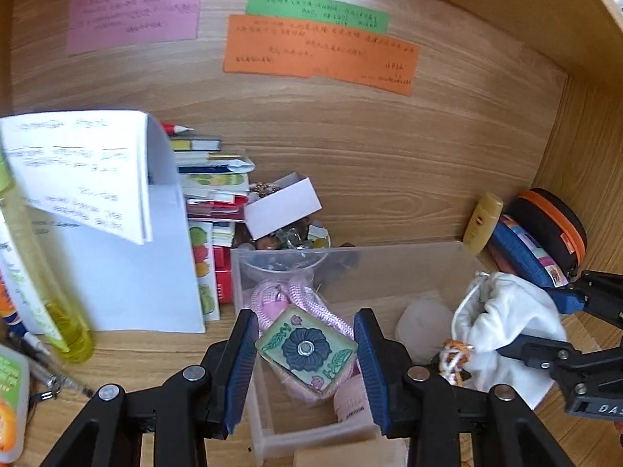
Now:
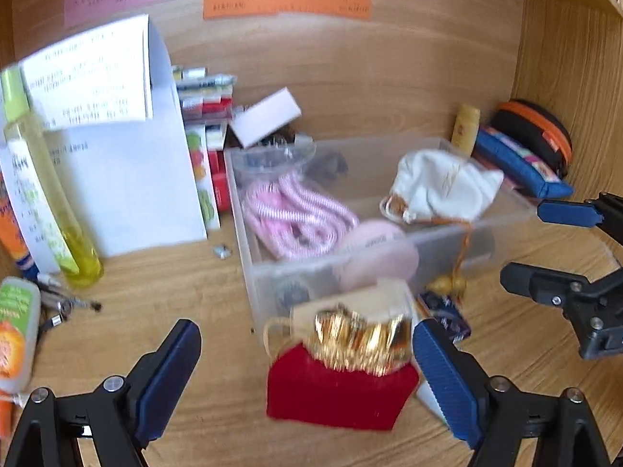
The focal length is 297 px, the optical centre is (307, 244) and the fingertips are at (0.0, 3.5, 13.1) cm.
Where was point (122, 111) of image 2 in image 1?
[113, 224]
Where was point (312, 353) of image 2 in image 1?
out of view
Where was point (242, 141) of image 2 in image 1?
[252, 231]
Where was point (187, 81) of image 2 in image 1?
[196, 160]
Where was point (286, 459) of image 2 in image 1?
out of view
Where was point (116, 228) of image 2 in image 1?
[109, 308]
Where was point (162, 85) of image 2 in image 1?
[164, 184]
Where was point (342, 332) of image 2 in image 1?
out of view
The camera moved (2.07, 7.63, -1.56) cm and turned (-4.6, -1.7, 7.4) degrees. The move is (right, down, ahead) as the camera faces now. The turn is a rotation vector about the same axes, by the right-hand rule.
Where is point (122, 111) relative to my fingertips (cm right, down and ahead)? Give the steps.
Match in image 1: (113, 224)
Lens distortion: too large to triangulate
Depth by eye ≈ 14.8 cm
Right of the camera ≈ -11.8 cm
Down from the camera ≈ -8.4 cm
Offset = (right, down, depth) - fingertips = (-11.8, -8.4, 14.8) - (0.0, 3.5, 13.1) = (-11.8, -11.9, 1.7) cm
Would closing now pinch that exact spot? no
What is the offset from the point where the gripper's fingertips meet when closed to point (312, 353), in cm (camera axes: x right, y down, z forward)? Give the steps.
Match in image 1: out of view, so can't triangulate
Depth by eye ≈ 12.3 cm
Right of the camera ≈ 0.2 cm
Down from the camera ≈ 4.8 cm
Offset = (right, down, depth) - fingertips = (0.2, 4.8, 12.3) - (0.0, 3.5, 13.1) = (0.2, 1.3, -0.8) cm
Would closing now pinch that exact spot? maybe
